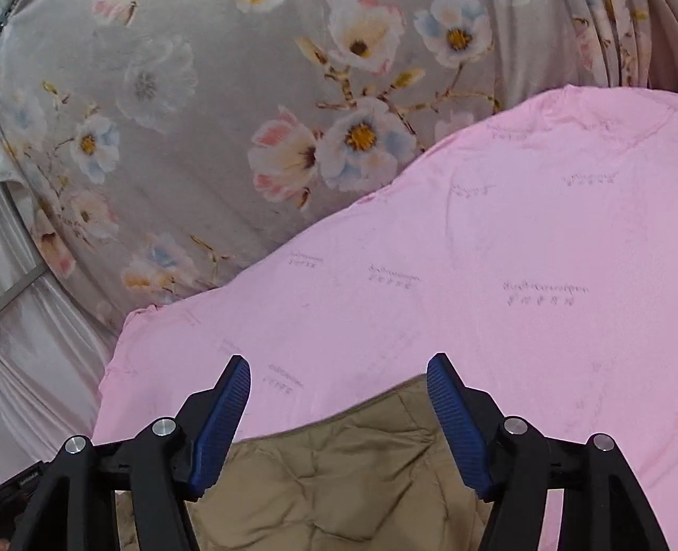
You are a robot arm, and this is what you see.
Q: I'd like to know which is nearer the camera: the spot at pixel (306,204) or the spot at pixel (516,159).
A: spot at pixel (516,159)
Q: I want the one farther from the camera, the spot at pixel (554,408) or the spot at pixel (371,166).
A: spot at pixel (371,166)
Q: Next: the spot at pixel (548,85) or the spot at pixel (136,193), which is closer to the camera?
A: spot at pixel (548,85)
